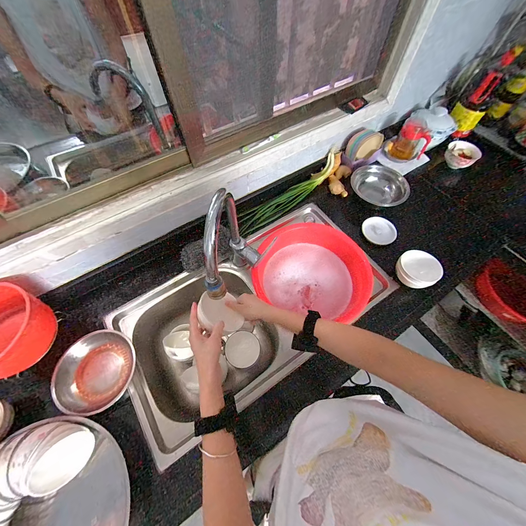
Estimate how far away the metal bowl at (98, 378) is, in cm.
56.7
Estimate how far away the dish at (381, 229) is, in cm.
78.5
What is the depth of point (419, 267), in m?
0.649
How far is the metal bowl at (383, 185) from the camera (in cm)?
84.6
